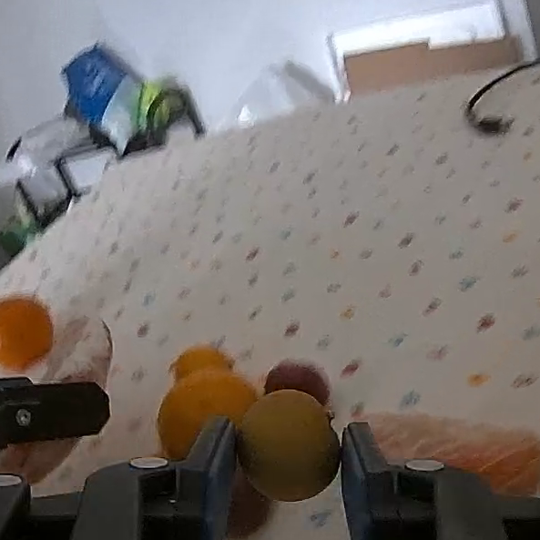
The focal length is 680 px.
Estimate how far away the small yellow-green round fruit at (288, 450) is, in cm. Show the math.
Actual size ≈ 2.3 cm
Edge pixels: (288, 390), (288, 501)
Size in pixels = 501 - 390 = 111 px
Distance = focal length * actual size / size in pixels = 680 * 2.3 / 111 = 14.1 cm
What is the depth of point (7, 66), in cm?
210.4
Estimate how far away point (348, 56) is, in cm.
169.6
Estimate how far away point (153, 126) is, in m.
1.84
